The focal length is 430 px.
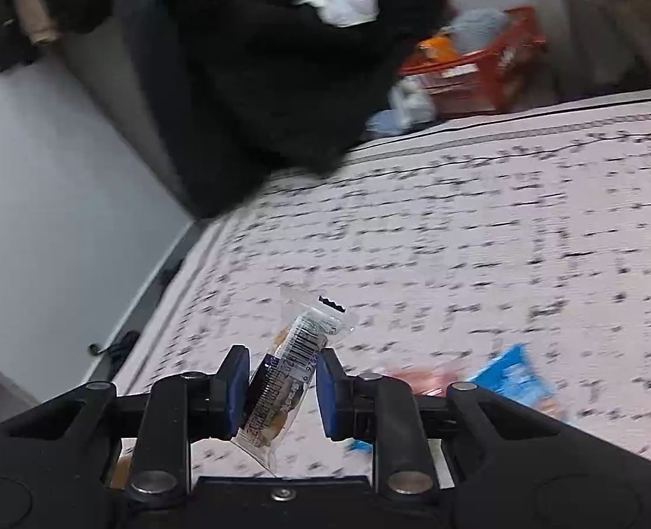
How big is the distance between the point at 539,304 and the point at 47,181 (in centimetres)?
140.0

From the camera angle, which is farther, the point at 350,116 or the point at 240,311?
the point at 350,116

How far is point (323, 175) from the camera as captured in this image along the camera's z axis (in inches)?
20.50

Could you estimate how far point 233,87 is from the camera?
0.479 meters

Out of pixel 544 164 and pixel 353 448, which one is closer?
pixel 353 448

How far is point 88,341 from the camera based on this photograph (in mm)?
1274

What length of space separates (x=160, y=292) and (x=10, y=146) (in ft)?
2.438

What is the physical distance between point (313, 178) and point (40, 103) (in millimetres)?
1179

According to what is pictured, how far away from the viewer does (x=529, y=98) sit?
1.491 ft

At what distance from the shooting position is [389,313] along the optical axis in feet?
1.111

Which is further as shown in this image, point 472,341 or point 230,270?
point 230,270

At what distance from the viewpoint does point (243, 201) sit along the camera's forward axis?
587 millimetres

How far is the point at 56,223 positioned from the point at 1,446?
1.409m

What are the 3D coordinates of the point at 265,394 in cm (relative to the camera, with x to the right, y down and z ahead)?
(-1.8, 4.0, 13.1)

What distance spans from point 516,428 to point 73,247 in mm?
1453

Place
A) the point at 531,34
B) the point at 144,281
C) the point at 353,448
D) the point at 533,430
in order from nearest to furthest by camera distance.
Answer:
the point at 533,430, the point at 353,448, the point at 531,34, the point at 144,281

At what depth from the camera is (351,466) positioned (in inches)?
10.56

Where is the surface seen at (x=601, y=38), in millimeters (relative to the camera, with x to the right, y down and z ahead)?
(504, -391, 586)

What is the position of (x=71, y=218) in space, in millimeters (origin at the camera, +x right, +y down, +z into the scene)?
(-825, -149, 1246)

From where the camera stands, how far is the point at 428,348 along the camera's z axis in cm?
30.0

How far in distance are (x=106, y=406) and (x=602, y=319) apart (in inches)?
10.58

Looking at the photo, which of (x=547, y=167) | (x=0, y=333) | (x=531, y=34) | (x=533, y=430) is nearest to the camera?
(x=533, y=430)

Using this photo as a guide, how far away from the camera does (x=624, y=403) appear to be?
0.629 ft
